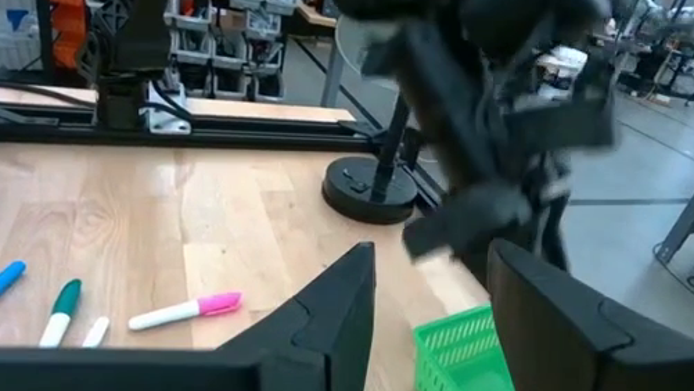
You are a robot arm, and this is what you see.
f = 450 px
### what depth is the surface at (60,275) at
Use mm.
393 mm

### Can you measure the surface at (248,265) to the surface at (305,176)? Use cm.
20.1 cm

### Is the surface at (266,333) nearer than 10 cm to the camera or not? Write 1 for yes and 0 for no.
1

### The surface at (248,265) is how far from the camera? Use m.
0.448 m

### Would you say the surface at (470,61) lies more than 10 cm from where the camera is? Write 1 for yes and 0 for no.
1

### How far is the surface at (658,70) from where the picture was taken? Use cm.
536.5 cm

